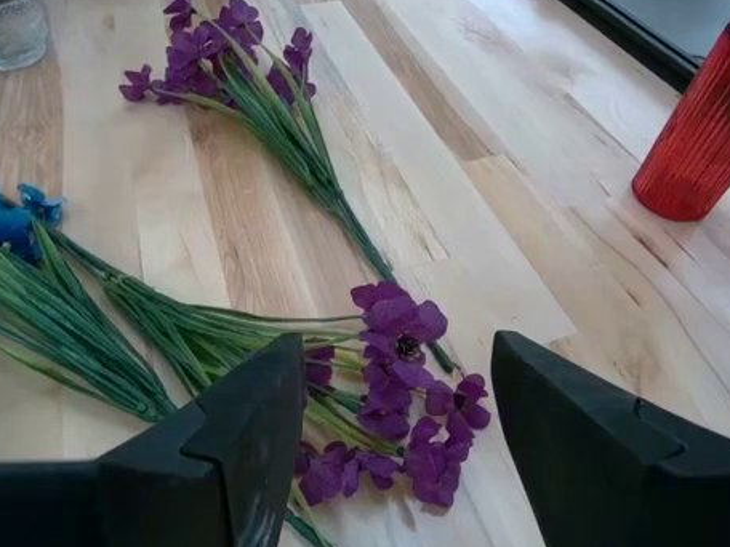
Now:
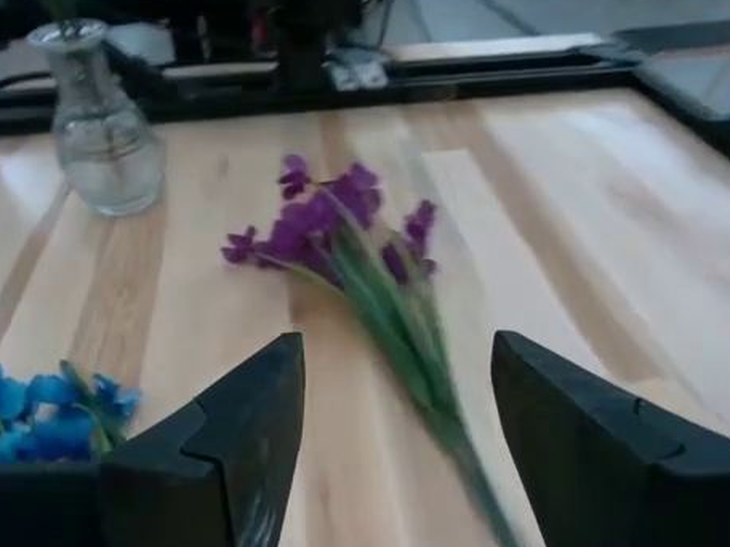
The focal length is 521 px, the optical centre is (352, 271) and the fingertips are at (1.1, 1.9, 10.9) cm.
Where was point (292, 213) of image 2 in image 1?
[181, 39]
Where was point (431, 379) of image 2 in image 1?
[314, 167]
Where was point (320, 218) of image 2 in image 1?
[208, 43]
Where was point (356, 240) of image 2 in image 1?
[243, 65]
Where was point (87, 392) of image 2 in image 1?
[14, 205]
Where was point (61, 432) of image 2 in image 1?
[3, 216]
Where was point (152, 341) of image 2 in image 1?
[68, 166]
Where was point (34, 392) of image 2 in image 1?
out of view
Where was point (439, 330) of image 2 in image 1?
[318, 132]
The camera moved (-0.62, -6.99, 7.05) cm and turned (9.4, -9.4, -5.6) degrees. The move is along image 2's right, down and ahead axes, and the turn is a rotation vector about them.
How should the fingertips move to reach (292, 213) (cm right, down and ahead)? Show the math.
Match in image 1: (181, 39)
Lens distortion: small
Corrected for the turn = (181, 39) rotated by (-9.4, 9.4, 5.6) degrees = (296, 131)
Shift in y = 131 − 213 = -82 px
Pixels from centre = 131 − 271 = -140 px
Depth = (focal length × move down − pixels from centre × move ahead) / shift = (521 × (-6.99) − (-140) × 7.05) / (-82) = (-3641.79 − (-987)) / (-82) = -2654.79 / (-82) = 32.4 cm
Right of the camera = (x − centre x) × depth / focal length = (292 − 352) × 32.4 / 521 = -3.7 cm
Down from the camera = (y − centre y) × depth / focal length = (213 − 271) × 32.4 / 521 = -3.6 cm
Offset = (right, down, depth) − fingertips = (-3.7, -3.6, 32.4) − (1.1, 1.9, 10.9) = (-4.8, -5.5, 21.5) cm
Is that point where the fingertips would close? no
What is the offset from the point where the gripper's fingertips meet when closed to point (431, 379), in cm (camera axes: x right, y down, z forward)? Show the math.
Match in image 1: (314, 167)
Lens distortion: small
Corrected for the turn = (314, 167) rotated by (-9.4, 9.4, 5.6) degrees = (406, 255)
Shift in y = 255 − 379 = -124 px
Pixels from centre = 255 − 271 = -16 px
Depth = (focal length × move down − pixels from centre × move ahead) / shift = (521 × (-6.99) − (-16) × 7.05) / (-124) = (-3641.79 − (-112.8)) / (-124) = -3528.99 / (-124) = 28.5 cm
Right of the camera = (x − centre x) × depth / focal length = (431 − 352) × 28.5 / 521 = 4.3 cm
Down from the camera = (y − centre y) × depth / focal length = (379 − 271) × 28.5 / 521 = 5.9 cm
Offset = (right, down, depth) − fingertips = (4.3, 5.9, 28.5) − (1.1, 1.9, 10.9) = (3.2, 4.0, 17.6) cm
Is that point where the fingertips would close? no
